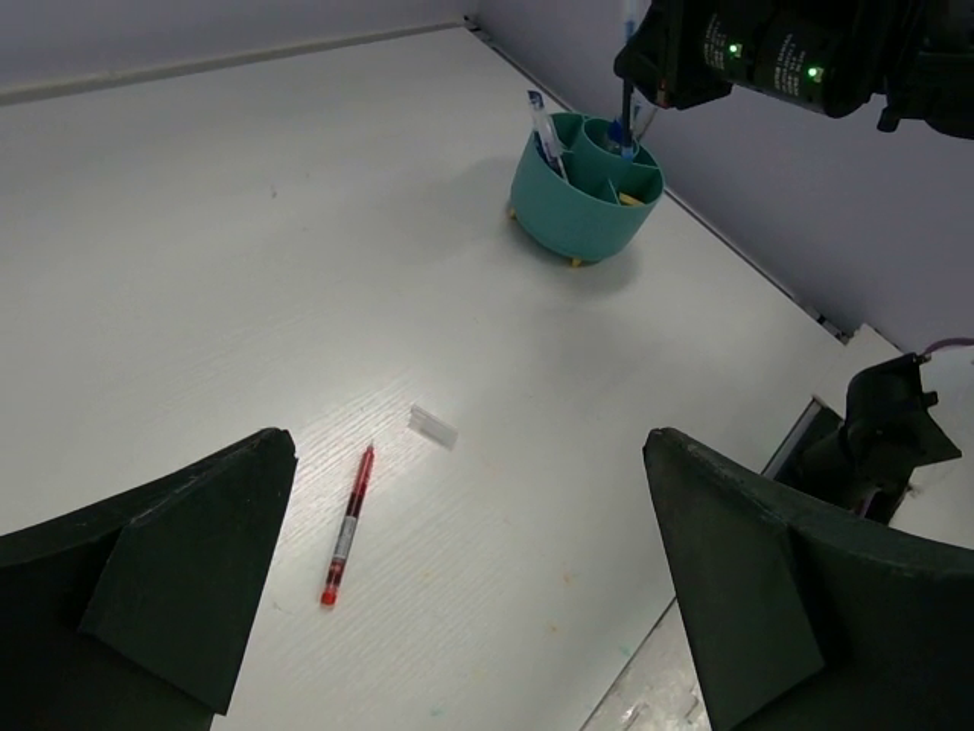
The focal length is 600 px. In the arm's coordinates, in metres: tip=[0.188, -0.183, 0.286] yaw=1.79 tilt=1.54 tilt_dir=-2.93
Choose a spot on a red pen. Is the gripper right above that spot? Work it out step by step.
Red pen: at (346, 533)
Where the gripper would land: (347, 663)
Gap right in the picture ≈ -0.013 m
Gap up in the picture ≈ 0.080 m
Picture right, in the arm's axes = (cos(yaw), sin(yaw)) = (cos(1.79), sin(1.79)) = (-0.217, 0.976)
Picture up, in the arm's axes = (-sin(yaw), cos(yaw)) = (-0.976, -0.217)
Move = gap right × picture right + gap up × picture up = -0.013 × (-0.217, 0.976) + 0.080 × (-0.976, -0.217) = (-0.075, -0.030) m
Goal = tip + move = (0.188, -0.183) + (-0.075, -0.030) = (0.113, -0.213) m
Distance to move = √((-0.075)² + (-0.030)²) = 0.081 m
Lined up (within 0.02 m)? 0.081 ≥ 0.02, so no
